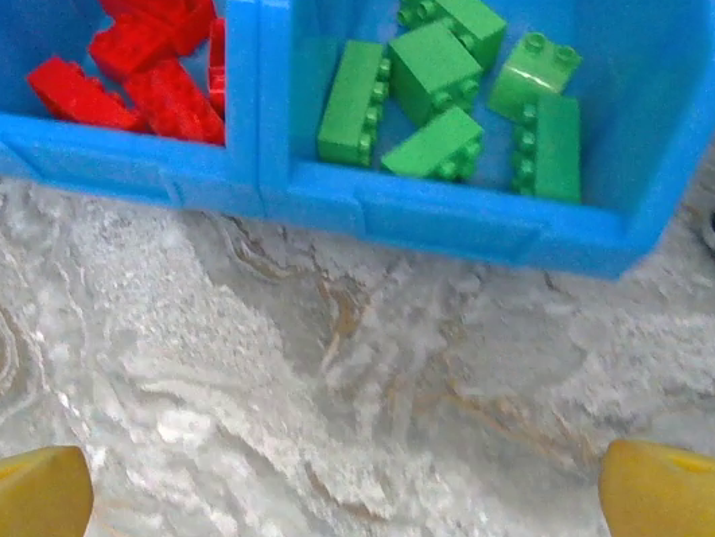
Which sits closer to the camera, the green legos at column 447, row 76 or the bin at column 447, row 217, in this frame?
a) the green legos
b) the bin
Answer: b) the bin
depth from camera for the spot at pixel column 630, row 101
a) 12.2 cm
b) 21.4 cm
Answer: b) 21.4 cm
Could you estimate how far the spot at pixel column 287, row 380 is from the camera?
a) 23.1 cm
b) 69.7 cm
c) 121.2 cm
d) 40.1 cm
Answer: a) 23.1 cm
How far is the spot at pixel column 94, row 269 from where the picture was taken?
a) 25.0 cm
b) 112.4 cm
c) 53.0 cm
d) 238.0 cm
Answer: a) 25.0 cm
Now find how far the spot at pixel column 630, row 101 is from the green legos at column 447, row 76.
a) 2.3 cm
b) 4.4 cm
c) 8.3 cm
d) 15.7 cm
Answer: c) 8.3 cm
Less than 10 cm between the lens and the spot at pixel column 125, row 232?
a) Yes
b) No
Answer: b) No
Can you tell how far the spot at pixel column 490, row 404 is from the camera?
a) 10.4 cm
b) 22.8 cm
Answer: b) 22.8 cm
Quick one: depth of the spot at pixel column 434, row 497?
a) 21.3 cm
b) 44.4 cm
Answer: a) 21.3 cm
